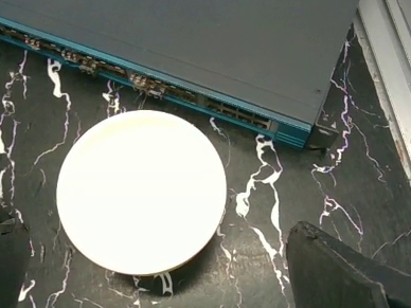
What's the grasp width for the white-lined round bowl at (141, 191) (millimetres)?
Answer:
The white-lined round bowl at (141, 191): about 118 millimetres.
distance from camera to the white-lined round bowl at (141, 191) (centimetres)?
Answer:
31.9 centimetres from the camera.
